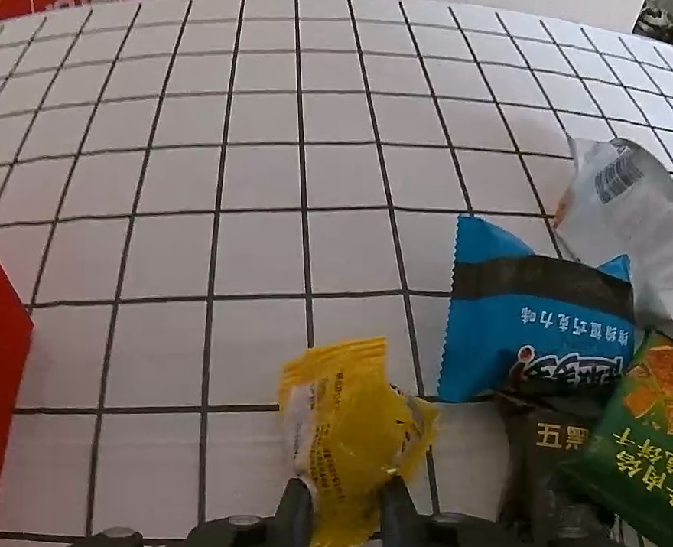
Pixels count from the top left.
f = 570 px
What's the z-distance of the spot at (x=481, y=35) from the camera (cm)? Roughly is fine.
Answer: 37 centimetres
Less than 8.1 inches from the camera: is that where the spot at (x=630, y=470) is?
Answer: Yes
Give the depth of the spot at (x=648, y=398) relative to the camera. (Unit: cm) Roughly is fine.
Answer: 16 centimetres
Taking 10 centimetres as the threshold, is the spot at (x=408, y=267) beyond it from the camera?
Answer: Yes
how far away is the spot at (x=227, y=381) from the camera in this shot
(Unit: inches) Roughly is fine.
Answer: 8 inches
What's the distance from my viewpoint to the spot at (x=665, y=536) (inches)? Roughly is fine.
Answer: 5 inches
